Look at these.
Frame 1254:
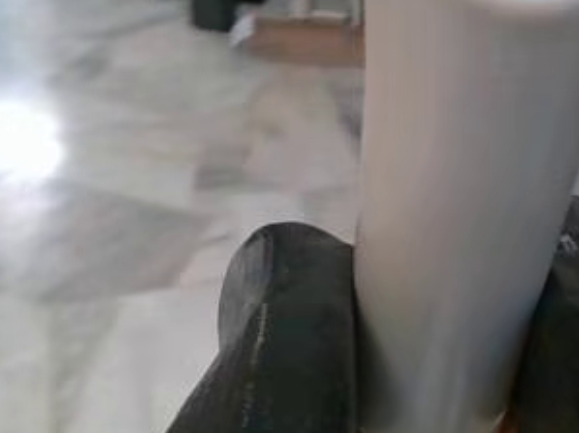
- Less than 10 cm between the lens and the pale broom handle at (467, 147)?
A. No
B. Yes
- B.
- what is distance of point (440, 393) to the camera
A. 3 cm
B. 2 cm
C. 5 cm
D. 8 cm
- D.
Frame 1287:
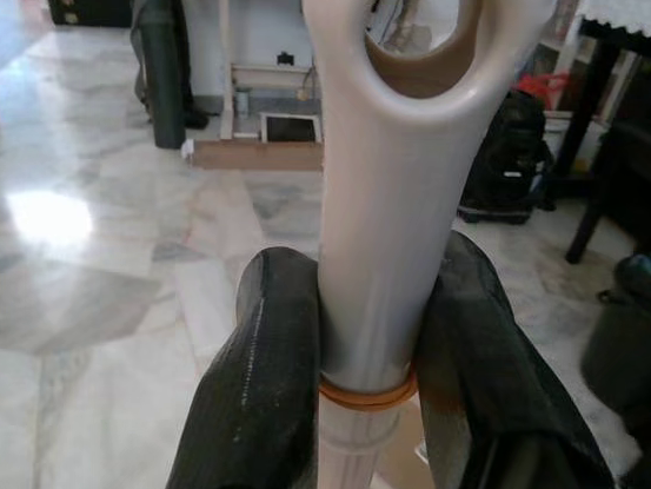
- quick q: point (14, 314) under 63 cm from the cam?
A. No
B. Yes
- A.
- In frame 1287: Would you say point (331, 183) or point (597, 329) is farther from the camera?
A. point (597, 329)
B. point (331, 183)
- A.
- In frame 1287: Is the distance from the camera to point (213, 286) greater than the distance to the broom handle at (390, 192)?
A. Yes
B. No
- A.
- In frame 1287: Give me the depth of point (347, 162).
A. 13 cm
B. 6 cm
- B.
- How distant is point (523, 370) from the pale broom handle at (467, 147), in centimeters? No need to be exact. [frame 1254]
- 3 cm.
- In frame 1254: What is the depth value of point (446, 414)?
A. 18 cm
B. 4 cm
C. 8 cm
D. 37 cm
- C.
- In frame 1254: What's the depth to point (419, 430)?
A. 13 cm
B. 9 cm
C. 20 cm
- B.
